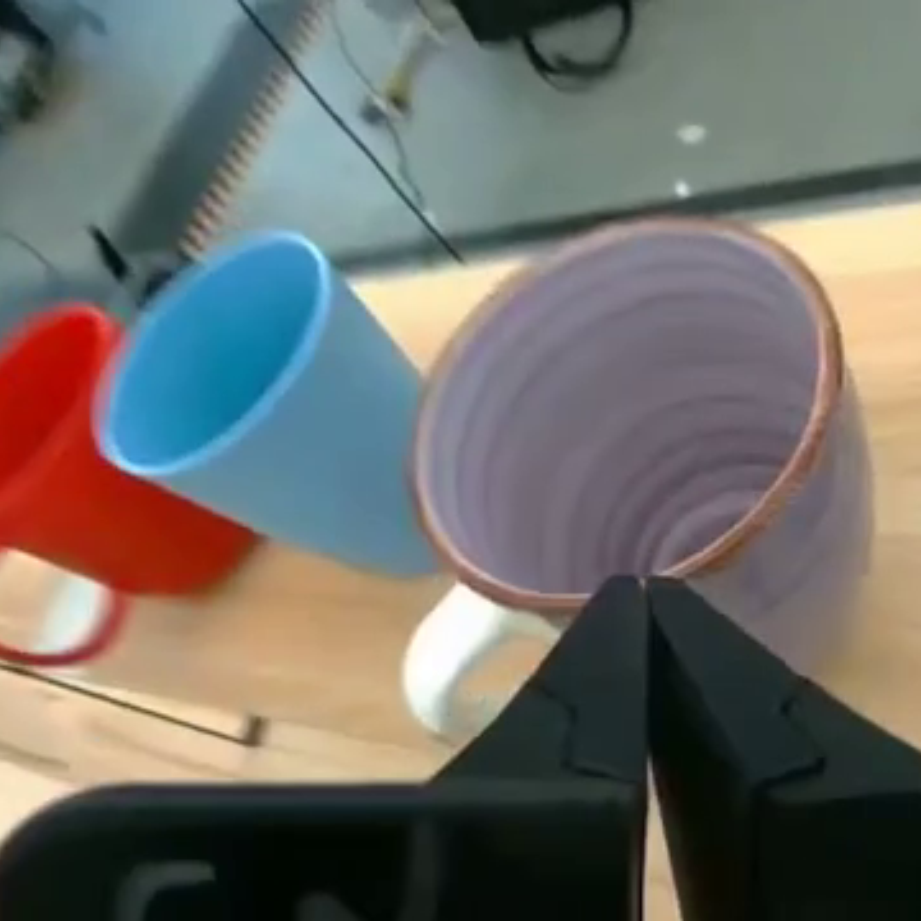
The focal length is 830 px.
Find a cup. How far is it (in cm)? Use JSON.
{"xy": [226, 341], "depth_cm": 26.4}
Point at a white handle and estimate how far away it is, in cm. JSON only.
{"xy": [469, 625], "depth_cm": 17.1}
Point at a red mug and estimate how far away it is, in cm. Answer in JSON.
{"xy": [8, 500], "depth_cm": 26.1}
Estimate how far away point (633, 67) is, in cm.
231.3
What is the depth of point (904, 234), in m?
0.274
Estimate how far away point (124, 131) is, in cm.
337.3
